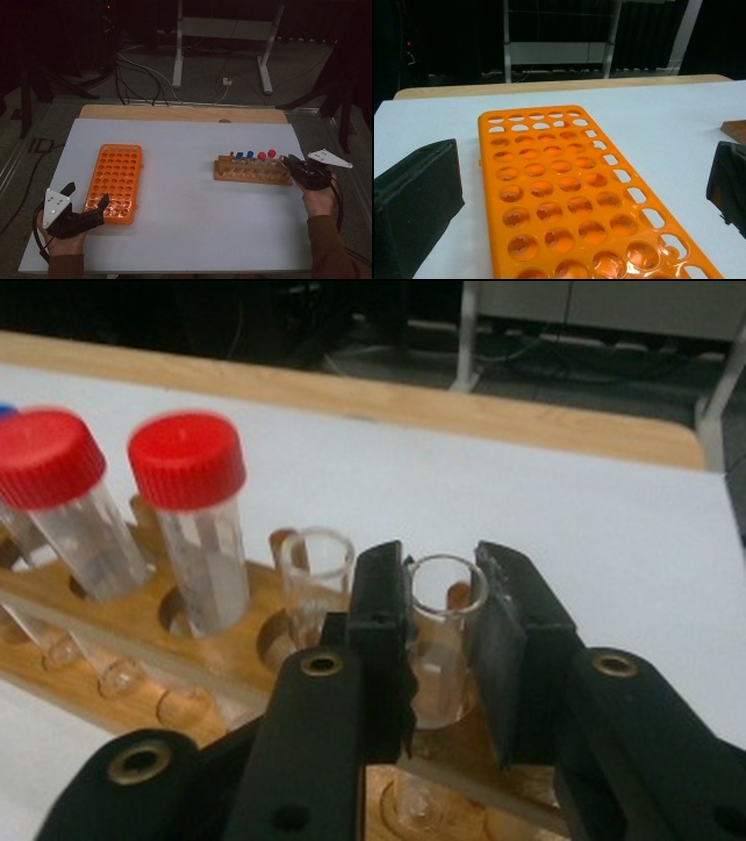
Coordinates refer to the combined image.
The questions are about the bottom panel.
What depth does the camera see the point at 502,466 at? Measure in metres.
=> Its depth is about 0.311 m.
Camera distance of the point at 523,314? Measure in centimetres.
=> I'd say 150.2 cm.
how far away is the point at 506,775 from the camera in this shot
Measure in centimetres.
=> 8.3 cm.
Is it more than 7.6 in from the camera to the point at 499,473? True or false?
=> true
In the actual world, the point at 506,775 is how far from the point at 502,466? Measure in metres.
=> I get 0.254 m.
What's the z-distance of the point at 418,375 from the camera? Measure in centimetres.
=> Depth: 177.4 cm.
